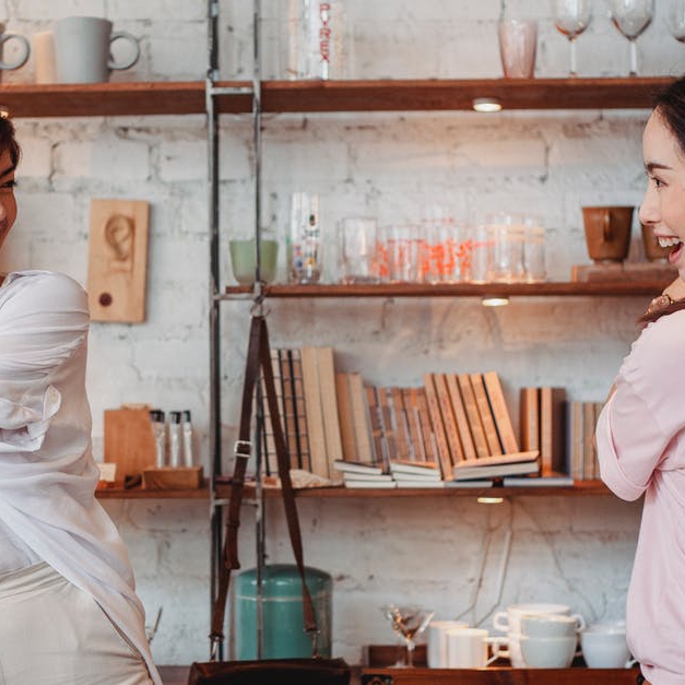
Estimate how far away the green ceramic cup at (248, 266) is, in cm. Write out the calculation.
Endpoints: (229, 261), (277, 261)
Physical size: about 11.7 cm
Apparent size = 277 - 229 = 48 px
Focal length: about 1190 px
Depth = focal length * physical size / apparent size = 1190 * 11.7 / 48 = 290.1 cm
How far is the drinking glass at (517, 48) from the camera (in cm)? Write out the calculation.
Endpoints: (515, 19), (515, 79)
Physical size: about 14.5 cm
Apparent size = 79 - 19 = 60 px
Depth = focal length * physical size / apparent size = 1190 * 14.5 / 60 = 287.6 cm
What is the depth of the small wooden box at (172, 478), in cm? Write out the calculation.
Endpoints: (141, 478), (202, 478)
Physical size: about 15.2 cm
Apparent size = 202 - 141 = 61 px
Depth = focal length * physical size / apparent size = 1190 * 15.2 / 61 = 296.5 cm
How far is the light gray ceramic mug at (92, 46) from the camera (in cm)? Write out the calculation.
Endpoints: (54, 50), (141, 50)
Physical size: about 21.3 cm
Apparent size = 141 - 54 = 87 px
Depth = focal length * physical size / apparent size = 1190 * 21.3 / 87 = 291.3 cm
